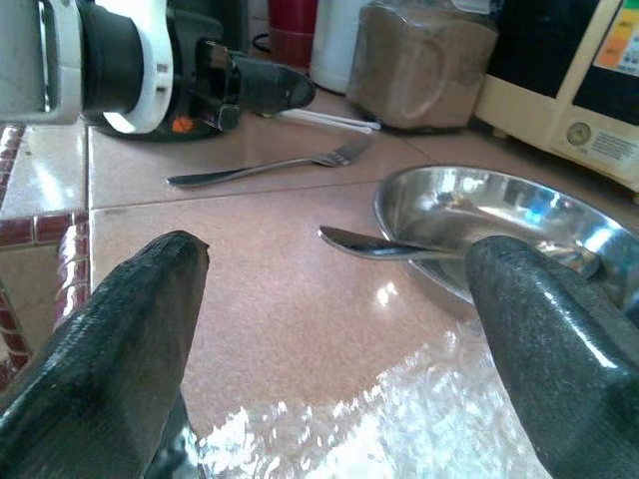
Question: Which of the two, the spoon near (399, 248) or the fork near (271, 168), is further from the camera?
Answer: The farther one is the fork.

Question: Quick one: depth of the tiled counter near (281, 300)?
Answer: Its depth is about 198 millimeters.

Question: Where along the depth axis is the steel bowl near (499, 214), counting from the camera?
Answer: Looks like 274 millimeters.

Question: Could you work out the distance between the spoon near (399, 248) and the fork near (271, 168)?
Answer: Roughly 162 millimeters.

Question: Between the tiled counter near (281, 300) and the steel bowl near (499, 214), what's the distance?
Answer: ~170 millimeters

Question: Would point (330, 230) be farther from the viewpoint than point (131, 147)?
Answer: no

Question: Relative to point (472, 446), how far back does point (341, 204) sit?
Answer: It's 176 millimeters farther away.

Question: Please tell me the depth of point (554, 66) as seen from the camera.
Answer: I'd estimate 353 millimeters.

